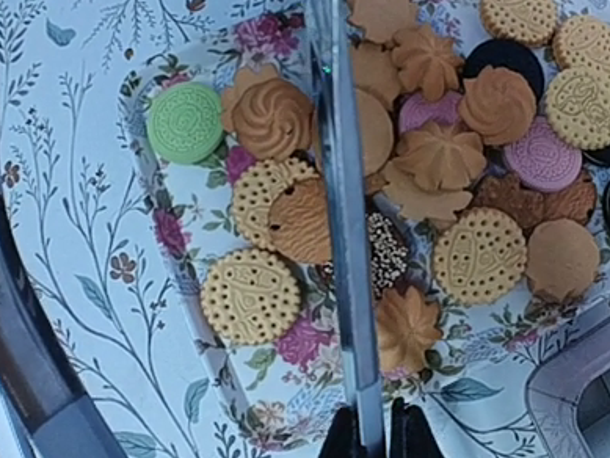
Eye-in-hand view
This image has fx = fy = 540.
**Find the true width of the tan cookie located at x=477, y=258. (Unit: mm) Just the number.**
46

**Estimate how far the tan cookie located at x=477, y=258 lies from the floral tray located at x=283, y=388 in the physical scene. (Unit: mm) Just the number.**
114

